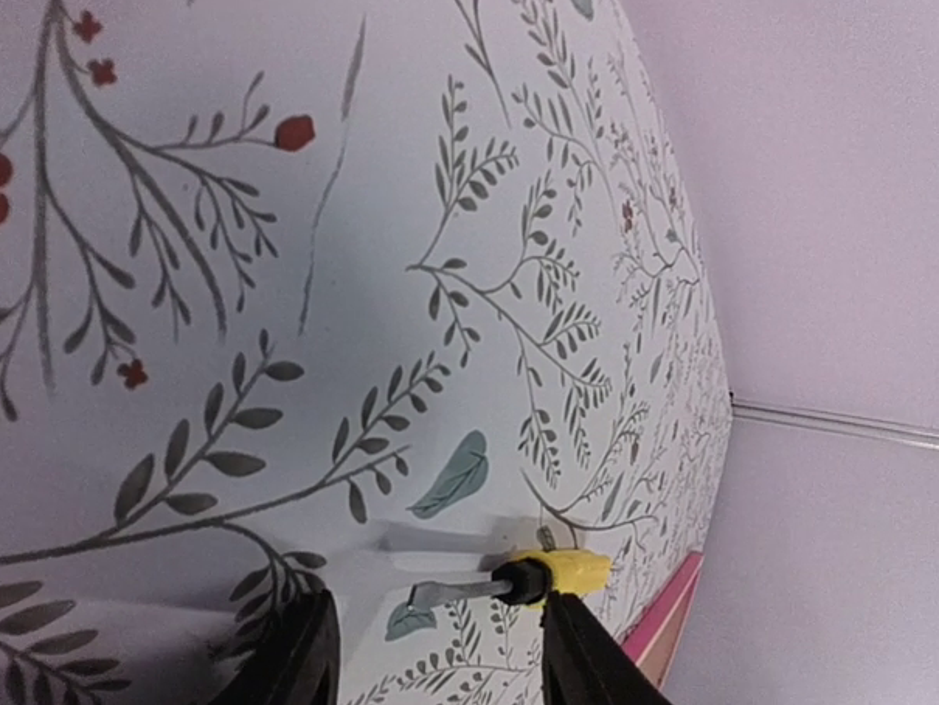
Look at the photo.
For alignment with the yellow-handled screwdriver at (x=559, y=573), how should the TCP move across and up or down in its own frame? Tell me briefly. Go 3.9 cm to the right and 4.8 cm down.
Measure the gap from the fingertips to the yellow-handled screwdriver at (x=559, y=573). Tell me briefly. My estimate: 8.1 cm.
